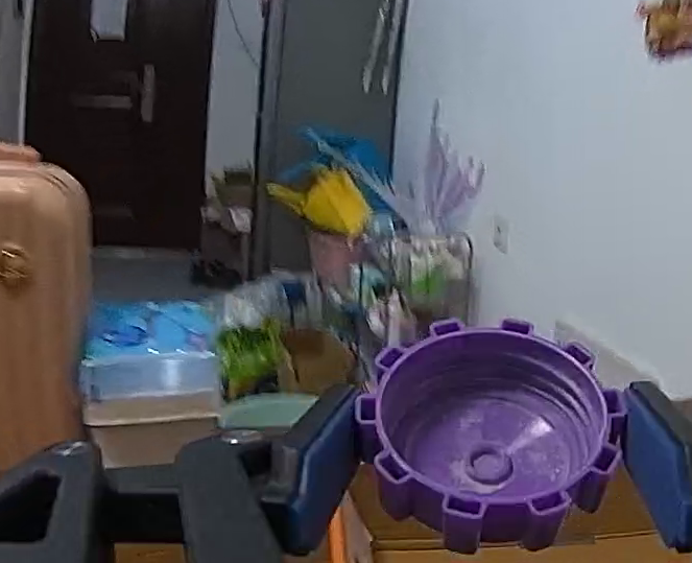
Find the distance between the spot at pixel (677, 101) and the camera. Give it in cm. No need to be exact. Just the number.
124
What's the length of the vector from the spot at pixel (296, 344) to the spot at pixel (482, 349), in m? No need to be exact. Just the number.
2.47
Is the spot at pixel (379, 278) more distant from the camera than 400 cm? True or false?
False.
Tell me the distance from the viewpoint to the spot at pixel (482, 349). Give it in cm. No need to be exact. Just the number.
15
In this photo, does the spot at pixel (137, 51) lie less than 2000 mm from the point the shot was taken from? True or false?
False.
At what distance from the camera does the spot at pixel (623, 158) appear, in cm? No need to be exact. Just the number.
143
